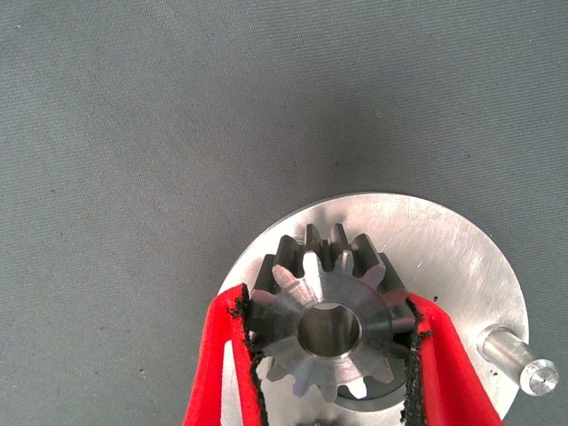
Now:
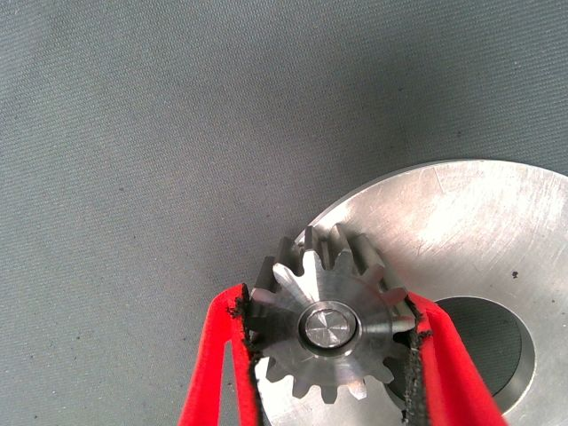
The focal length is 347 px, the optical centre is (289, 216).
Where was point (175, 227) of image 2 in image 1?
[103, 227]
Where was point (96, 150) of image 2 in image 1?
[34, 153]
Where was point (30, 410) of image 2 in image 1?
out of view
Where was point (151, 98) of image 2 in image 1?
[90, 112]
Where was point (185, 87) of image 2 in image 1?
[121, 106]
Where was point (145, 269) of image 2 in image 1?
[72, 264]
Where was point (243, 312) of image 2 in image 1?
on the gripper
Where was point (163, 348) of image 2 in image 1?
[84, 340]
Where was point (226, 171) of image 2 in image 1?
[153, 180]
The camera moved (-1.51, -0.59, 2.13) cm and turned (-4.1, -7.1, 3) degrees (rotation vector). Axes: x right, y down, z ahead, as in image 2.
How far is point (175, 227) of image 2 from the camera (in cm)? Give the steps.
In image 1: (103, 227)
Lens distortion: small
Without the rotation = (103, 227) rotated by (4.1, 7.1, -3) degrees = (155, 210)
Shift in x = 155 - 175 = -20 px
Pixels from centre = 155 - 289 = -134 px
Depth = (focal length * move right - pixels from centre * move ahead) / shift = (347 * (-1.51) - (-134) * 2.13) / (-20) = (-523.97 - (-285.42)) / (-20) = -238.55 / (-20) = 11.9 cm
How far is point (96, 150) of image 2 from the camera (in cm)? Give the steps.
In image 1: (34, 153)
Lens distortion: small
Without the rotation = (34, 153) rotated by (4.1, 7.1, -3) degrees = (89, 145)
Shift in x = 89 - 96 = -7 px, too small to triangulate
Depth ≈ 11.1 cm
